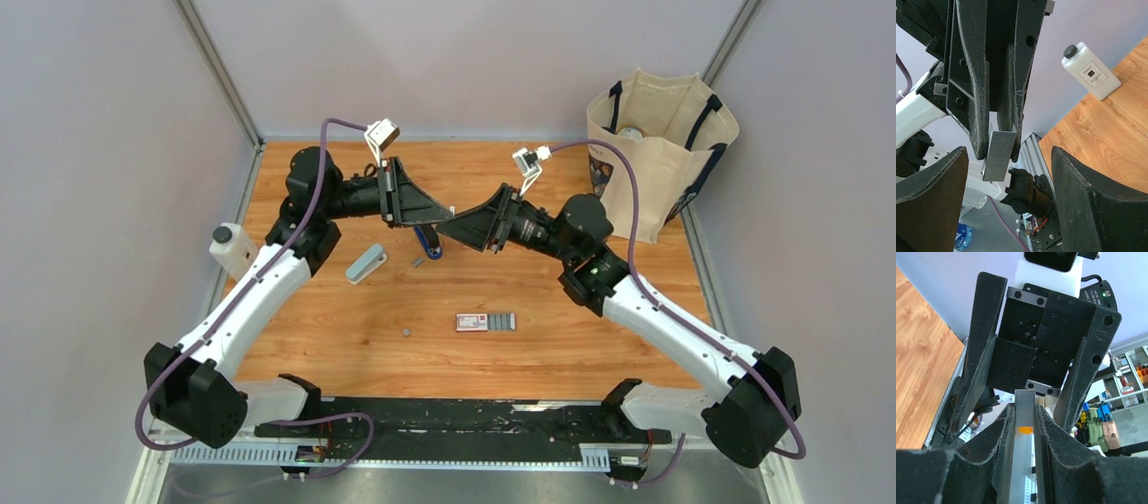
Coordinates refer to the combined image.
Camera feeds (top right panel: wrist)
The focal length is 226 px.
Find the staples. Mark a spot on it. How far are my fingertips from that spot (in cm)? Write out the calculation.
Where the fingertips would meet: pixel (1000, 152), depth: about 14.9 cm
Staples: pixel (999, 153), depth: about 11.8 cm
Forward = object depth - fingertip depth = 11.8 - 14.9 = -3.1 cm
Right of the fingertips: about 0.1 cm
Down from the fingertips: about -0.3 cm
Total distance = sqrt(forward^2 + right^2 + down^2) = sqrt((-3.1)^2 + 0.1^2 + (-0.3)^2) = 3.1 cm
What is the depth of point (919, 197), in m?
0.07
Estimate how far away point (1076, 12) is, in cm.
64.5
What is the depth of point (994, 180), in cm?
12.4
